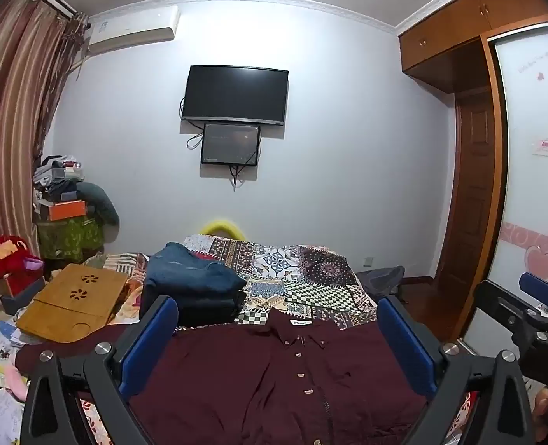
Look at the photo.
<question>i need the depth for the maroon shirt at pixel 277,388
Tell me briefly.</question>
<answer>About 32 centimeters.</answer>
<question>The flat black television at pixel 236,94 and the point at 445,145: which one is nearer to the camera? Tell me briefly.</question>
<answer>The flat black television at pixel 236,94 is closer to the camera.</answer>
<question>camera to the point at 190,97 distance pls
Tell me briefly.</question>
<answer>Looks like 149 centimeters.</answer>
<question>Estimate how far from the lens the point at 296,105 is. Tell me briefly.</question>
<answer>The depth is 166 centimeters.</answer>
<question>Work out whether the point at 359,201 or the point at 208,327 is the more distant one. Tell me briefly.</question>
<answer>Probably the point at 359,201.</answer>
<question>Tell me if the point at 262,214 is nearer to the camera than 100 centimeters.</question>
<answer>Nope.</answer>
